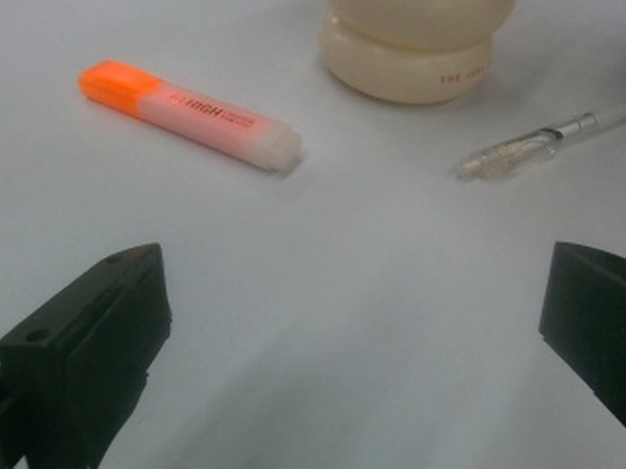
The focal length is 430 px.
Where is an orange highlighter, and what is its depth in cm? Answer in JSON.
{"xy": [194, 116], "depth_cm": 20.0}
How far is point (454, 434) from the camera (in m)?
0.128
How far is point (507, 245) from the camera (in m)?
0.179
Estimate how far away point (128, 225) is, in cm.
17.2
